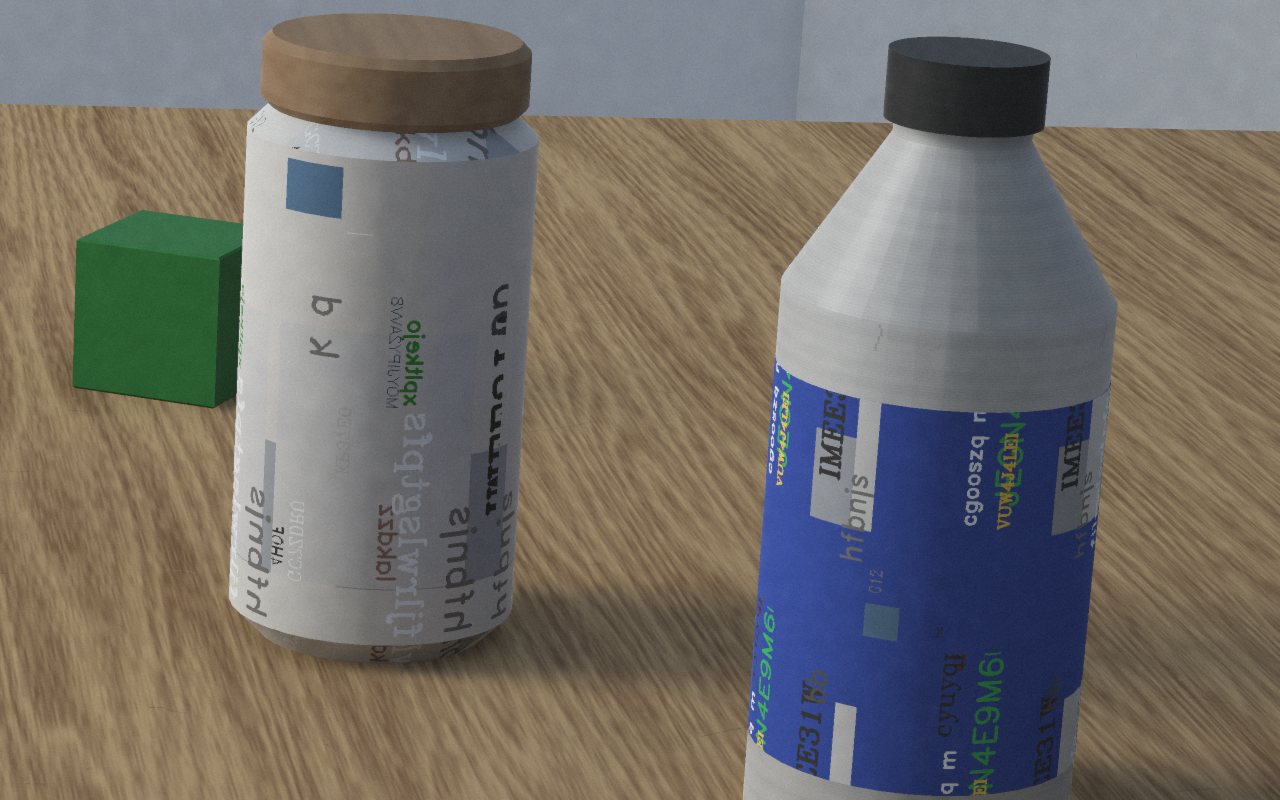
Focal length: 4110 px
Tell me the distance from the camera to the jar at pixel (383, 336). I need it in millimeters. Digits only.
837
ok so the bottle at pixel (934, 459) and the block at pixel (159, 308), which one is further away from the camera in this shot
block
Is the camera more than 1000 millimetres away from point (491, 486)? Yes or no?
No.
